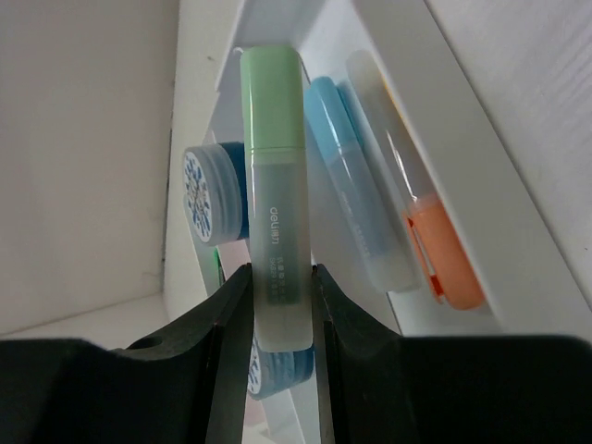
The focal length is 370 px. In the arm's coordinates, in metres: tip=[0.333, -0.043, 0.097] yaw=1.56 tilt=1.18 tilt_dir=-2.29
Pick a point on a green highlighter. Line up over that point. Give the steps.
Green highlighter: at (274, 231)
Where the gripper would land: (405, 248)
Offset right in the image ≈ 0.006 m (measured in the arm's xy plane; from this camera angle, the point appears left of the landing spot)
Offset up in the image ≈ 0.019 m
Image right, in the arm's axes = (cos(yaw), sin(yaw)) = (cos(1.56), sin(1.56)) = (0.011, 1.000)
Image up, in the arm's axes = (-sin(yaw), cos(yaw)) = (-1.000, 0.011)
Move = offset right × image right + offset up × image up = 0.006 × (0.011, 1.000) + 0.019 × (-1.000, 0.011) = (-0.019, 0.006) m
New position = tip + move = (0.333, -0.043) + (-0.019, 0.006) = (0.314, -0.037) m
Length of the move = √((-0.019)² + 0.006²) = 0.01992 m
Lined up before the move (within 0.02 m)? 0.01992 < 0.02, so yes
